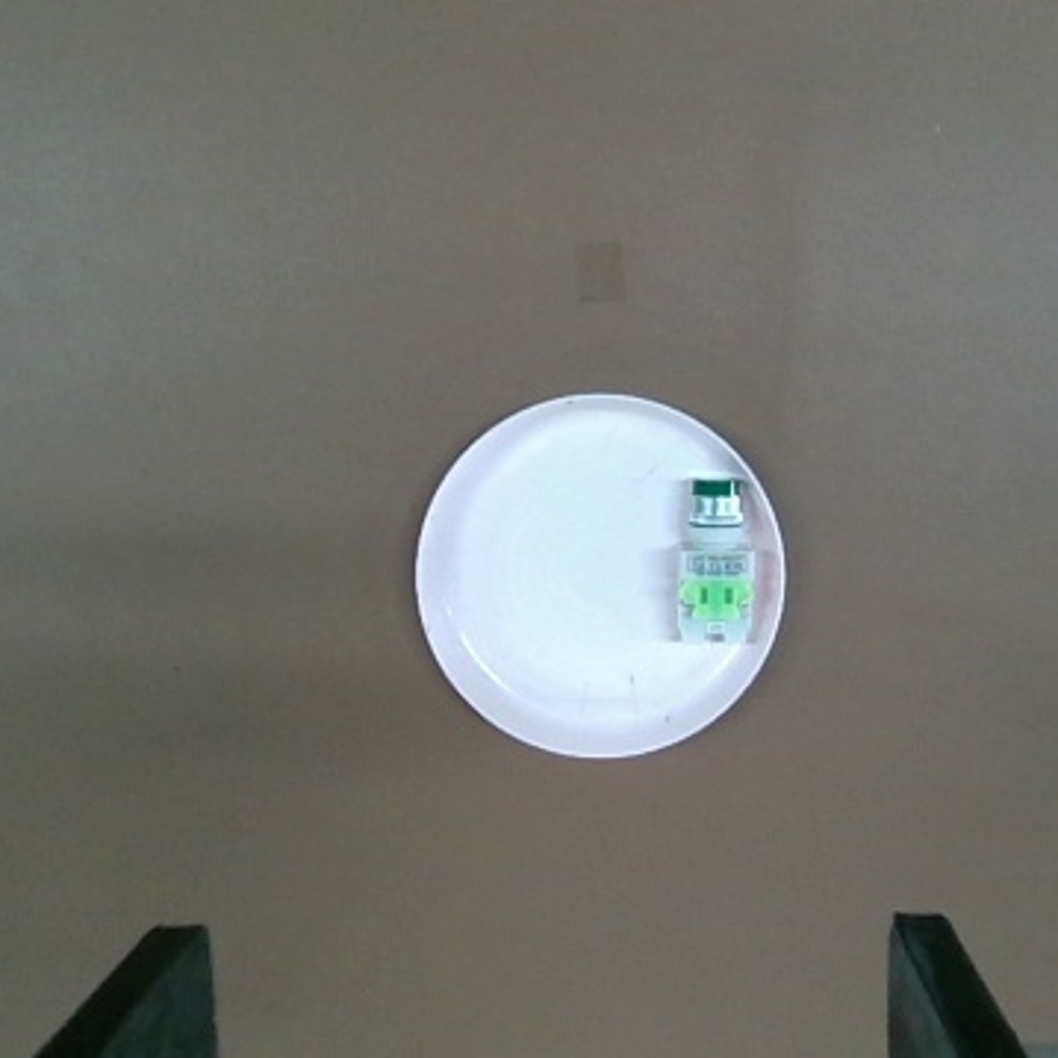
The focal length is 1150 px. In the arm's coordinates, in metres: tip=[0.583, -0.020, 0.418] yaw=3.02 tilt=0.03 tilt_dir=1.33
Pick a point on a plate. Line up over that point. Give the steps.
Plate: pixel (552, 529)
Where the gripper would land: (615, 533)
Offset right in the image ≈ -0.032 m
Offset up in the image ≈ 0.003 m
Image right, in the arm's axes = (cos(yaw), sin(yaw)) = (cos(3.02), sin(3.02)) = (-0.993, 0.121)
Image up, in the arm's axes = (-sin(yaw), cos(yaw)) = (-0.121, -0.993)
Move = offset right × image right + offset up × image up = -0.032 × (-0.993, 0.121) + 0.003 × (-0.121, -0.993) = (0.031, -0.007) m
Goal = tip + move = (0.583, -0.020) + (0.031, -0.007) = (0.614, -0.027) m
Distance to move = √(0.031² + (-0.007)²) = 0.032 m
Already lined up (within 0.02 m)? 0.032 ≥ 0.02, so no
